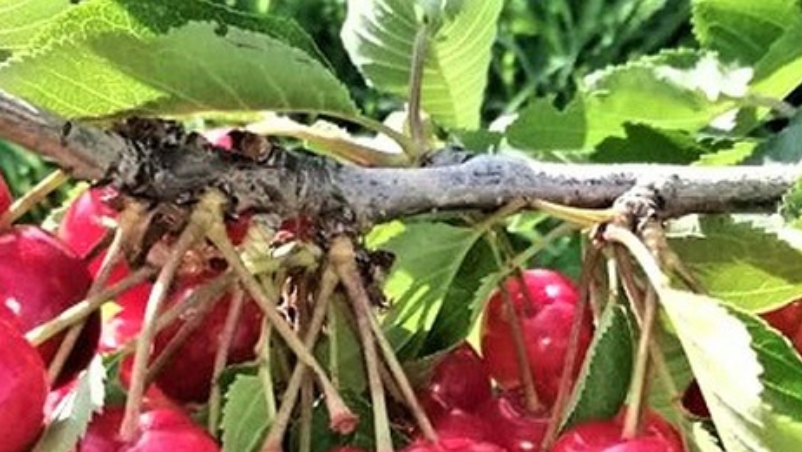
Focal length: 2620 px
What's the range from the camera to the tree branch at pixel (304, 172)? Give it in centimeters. 35.0 cm
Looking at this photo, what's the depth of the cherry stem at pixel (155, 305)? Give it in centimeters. 33.4 cm
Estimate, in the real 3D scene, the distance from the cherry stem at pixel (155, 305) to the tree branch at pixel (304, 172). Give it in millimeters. 30 mm
